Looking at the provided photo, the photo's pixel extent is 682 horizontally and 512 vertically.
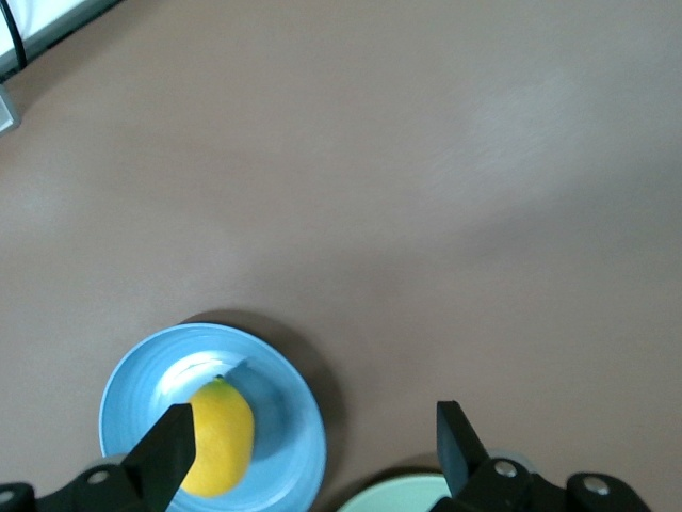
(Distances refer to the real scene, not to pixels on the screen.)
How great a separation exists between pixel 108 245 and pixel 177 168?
0.093 meters

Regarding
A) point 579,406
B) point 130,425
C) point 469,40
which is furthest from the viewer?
point 130,425

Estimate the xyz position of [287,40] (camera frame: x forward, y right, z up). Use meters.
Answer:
(0.317, -0.044, 0.168)

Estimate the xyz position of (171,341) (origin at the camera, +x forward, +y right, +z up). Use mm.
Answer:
(339, -142, -69)

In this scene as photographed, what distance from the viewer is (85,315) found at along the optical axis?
365mm

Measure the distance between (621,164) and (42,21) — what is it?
0.463 metres

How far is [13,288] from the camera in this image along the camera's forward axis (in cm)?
37.0

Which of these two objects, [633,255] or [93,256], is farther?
[93,256]

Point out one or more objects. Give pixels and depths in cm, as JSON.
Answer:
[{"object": "mint-green plate", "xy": [410, 496], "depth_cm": 33.9}, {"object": "lemon", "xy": [218, 436], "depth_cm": 29.5}, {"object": "blue plate", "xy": [289, 426], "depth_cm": 34.4}]

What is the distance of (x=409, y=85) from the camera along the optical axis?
310mm

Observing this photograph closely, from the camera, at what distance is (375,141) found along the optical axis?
31.8 cm

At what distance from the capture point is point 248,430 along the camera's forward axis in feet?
1.049

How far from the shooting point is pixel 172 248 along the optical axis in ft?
1.141

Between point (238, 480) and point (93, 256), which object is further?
point (93, 256)

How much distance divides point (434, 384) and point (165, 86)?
12.82 inches

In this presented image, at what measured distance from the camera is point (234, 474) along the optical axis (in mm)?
303

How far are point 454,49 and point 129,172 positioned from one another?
0.278 metres

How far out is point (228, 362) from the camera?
0.345 meters
